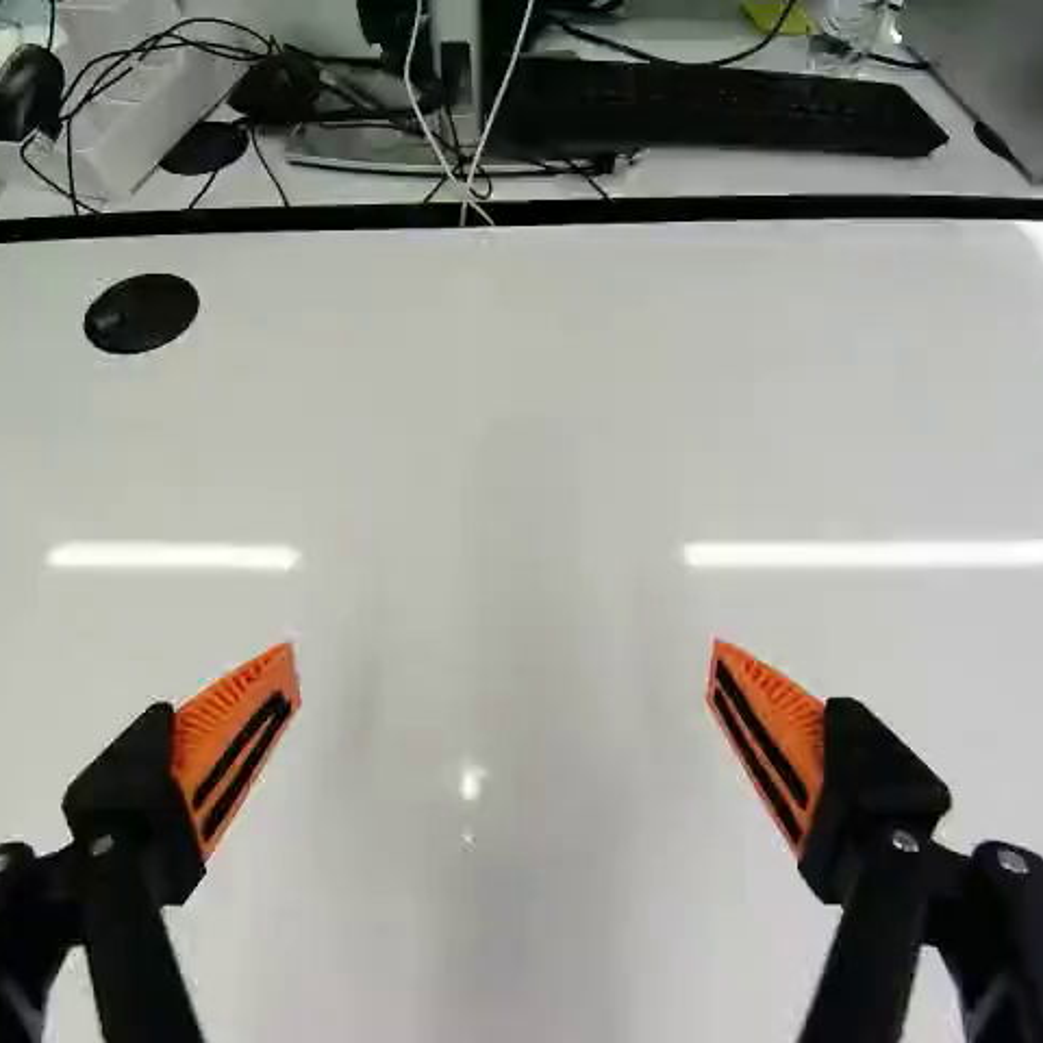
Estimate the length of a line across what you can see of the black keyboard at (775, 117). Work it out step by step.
Physical size ≈ 42.1 cm
Opposite edges: (502, 104), (938, 125)
Apparent size = √((938 - 502)² + (125 - 104)²) = 437 px
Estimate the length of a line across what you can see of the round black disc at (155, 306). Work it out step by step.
Physical size ≈ 8.7 cm
Opposite edges: (89, 340), (192, 288)
Apparent size = √((192 - 89)² + (340 - 288)²) = 115 px
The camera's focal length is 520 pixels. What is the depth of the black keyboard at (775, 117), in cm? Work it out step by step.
Distance = focal length · physical size / apparent size = 520 · 42.1 / 437 = 50.1 cm
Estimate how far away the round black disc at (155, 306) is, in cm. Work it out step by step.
Distance = focal length · physical size / apparent size = 520 · 8.7 / 115 = 39.3 cm
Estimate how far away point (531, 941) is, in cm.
23.9
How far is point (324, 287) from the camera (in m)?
0.423
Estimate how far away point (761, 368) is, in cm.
38.9
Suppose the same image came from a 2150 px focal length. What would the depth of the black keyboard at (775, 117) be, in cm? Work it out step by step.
Distance = focal length · physical size / apparent size = 2150 · 42.1 / 437 = 207.1 cm
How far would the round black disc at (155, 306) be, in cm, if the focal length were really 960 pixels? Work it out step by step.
Distance = focal length · physical size / apparent size = 960 · 8.7 / 115 = 72.6 cm
